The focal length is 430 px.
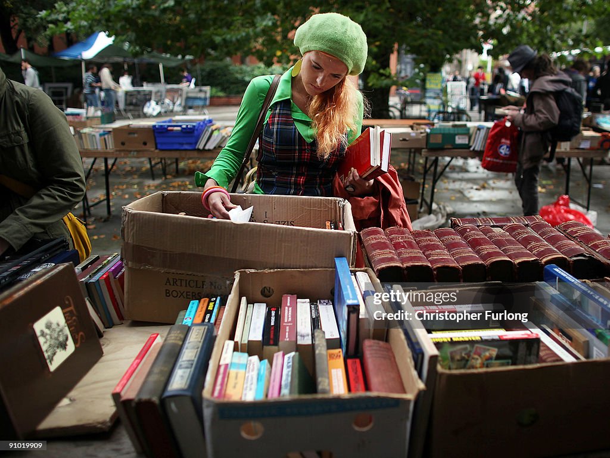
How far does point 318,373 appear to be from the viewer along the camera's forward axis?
3.91 feet

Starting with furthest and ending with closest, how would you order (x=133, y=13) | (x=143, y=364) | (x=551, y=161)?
(x=133, y=13) > (x=551, y=161) > (x=143, y=364)

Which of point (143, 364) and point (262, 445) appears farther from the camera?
point (143, 364)

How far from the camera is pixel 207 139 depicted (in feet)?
18.5

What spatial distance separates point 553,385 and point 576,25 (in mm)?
11946

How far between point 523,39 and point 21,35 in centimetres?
1807

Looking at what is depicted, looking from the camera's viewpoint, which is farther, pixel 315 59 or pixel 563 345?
pixel 315 59

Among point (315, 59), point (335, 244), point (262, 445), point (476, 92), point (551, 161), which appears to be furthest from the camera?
point (476, 92)

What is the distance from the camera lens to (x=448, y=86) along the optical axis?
12.0 metres

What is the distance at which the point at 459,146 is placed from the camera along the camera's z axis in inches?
227

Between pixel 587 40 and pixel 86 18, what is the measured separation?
821 centimetres

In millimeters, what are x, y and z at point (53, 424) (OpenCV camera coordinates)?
(-752, 585, 1291)

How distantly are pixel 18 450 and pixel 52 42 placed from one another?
2502cm

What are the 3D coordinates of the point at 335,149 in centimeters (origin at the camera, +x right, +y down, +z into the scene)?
(16, -41, 219)

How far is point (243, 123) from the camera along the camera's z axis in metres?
2.26

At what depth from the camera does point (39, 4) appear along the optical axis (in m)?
8.30

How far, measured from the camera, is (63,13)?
775 centimetres

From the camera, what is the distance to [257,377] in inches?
48.4

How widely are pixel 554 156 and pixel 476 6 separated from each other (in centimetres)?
350

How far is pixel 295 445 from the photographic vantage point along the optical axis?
1.08 meters

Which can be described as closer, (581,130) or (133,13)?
(581,130)

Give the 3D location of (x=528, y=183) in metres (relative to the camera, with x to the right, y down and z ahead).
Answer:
(2.59, -0.53, 5.00)

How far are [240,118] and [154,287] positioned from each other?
39.8 inches
